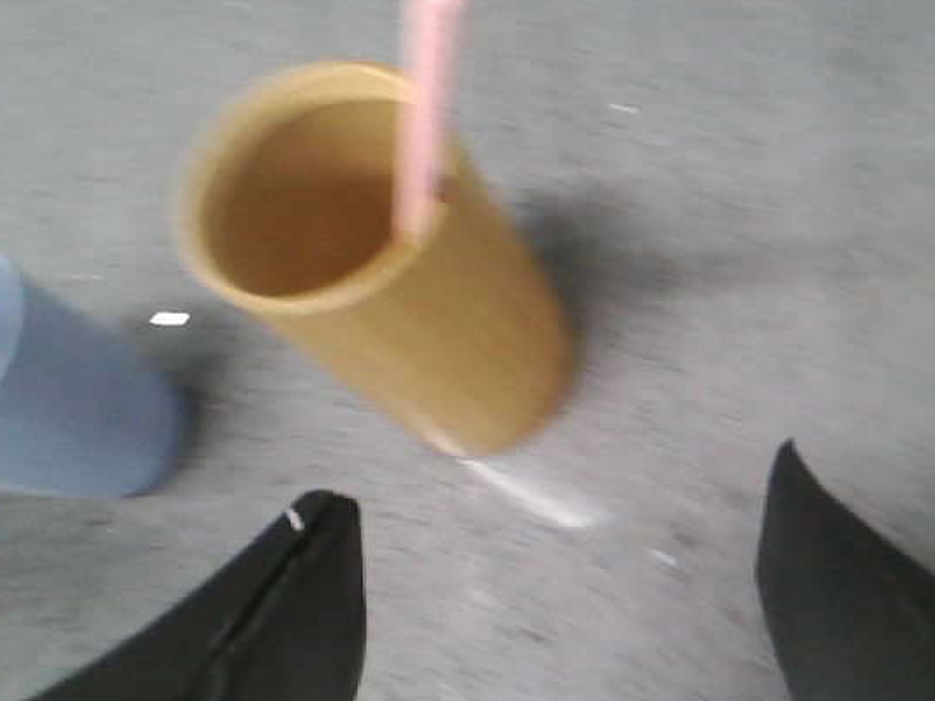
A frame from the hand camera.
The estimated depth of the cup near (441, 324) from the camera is 25.7 cm.
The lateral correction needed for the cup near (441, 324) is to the left.
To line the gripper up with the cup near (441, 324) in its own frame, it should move 3.3 cm to the left and 2.4 cm down.
